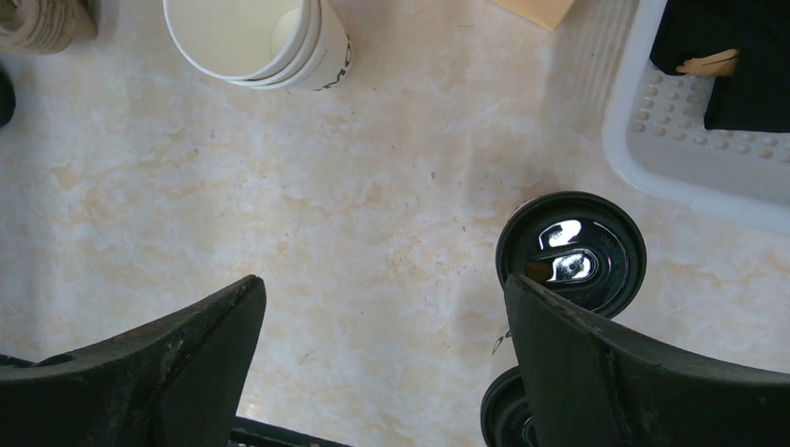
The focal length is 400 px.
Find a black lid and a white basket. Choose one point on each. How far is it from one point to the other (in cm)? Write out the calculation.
Black lid: pixel (571, 242), depth ≈ 24.0 cm
White basket: pixel (719, 169), depth ≈ 32.4 cm
Offset across the image ≈ 16.8 cm
Depth offset = 32.4 - 24.0 = 8.4 cm
Distance = sqrt(offset across the image^2 + depth offset^2) = sqrt(16.8^2 + 8.4^2) = 18.8 cm
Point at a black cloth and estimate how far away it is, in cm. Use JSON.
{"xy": [709, 27], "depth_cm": 26.4}
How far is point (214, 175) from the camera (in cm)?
40.9
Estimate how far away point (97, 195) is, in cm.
43.9
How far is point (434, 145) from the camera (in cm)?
36.4
